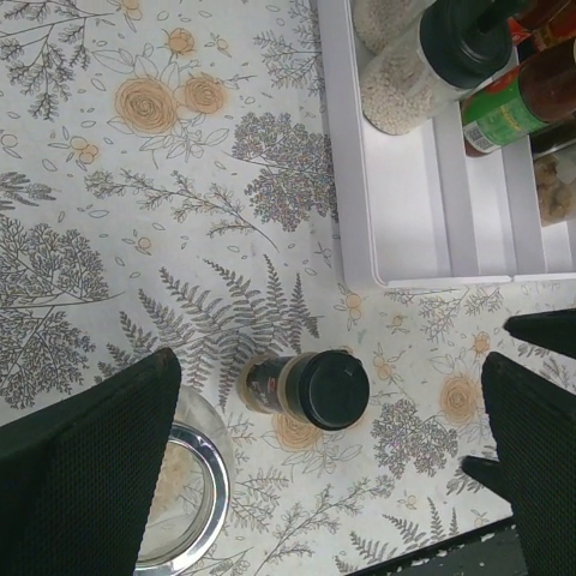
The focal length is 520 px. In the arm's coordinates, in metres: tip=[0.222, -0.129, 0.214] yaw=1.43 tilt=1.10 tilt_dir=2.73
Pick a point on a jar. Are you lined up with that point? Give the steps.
Jar: pixel (310, 387)
Going straight down, the gripper lands at: (182, 368)
Offset right in the picture ~ 0.042 m
Offset up in the picture ~ -0.009 m
Picture right, in the arm's axes = (cos(yaw), sin(yaw)) = (cos(1.43), sin(1.43)) = (0.140, 0.990)
Picture up, in the arm's axes = (-sin(yaw), cos(yaw)) = (-0.990, 0.140)
Move = offset right * picture right + offset up * picture up = 0.042 * (0.140, 0.990) + (-0.009) * (-0.990, 0.140) = (0.015, 0.040) m
New position = tip + move = (0.222, -0.129) + (0.015, 0.040) = (0.237, -0.089) m
Distance to move = sqrt(0.015**2 + 0.040**2) = 0.043 m
Lined up (within 0.02 m)? 0.043 >= 0.02, so no
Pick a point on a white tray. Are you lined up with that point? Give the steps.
White tray: pixel (437, 209)
Going straight down, the gripper lands at: (182, 368)
Offset right in the picture ~ 0.206 m
Offset up in the picture ~ 0.138 m
Picture right, in the arm's axes = (cos(yaw), sin(yaw)) = (cos(1.43), sin(1.43)) = (0.140, 0.990)
Picture up, in the arm's axes = (-sin(yaw), cos(yaw)) = (-0.990, 0.140)
Move = offset right * picture right + offset up * picture up = 0.206 * (0.140, 0.990) + 0.138 * (-0.990, 0.140) = (-0.108, 0.223) m
New position = tip + move = (0.222, -0.129) + (-0.108, 0.223) = (0.114, 0.094) m
Distance to move = sqrt((-0.108)**2 + 0.223**2) = 0.248 m
Lined up (within 0.02 m)? 0.248 >= 0.02, so no
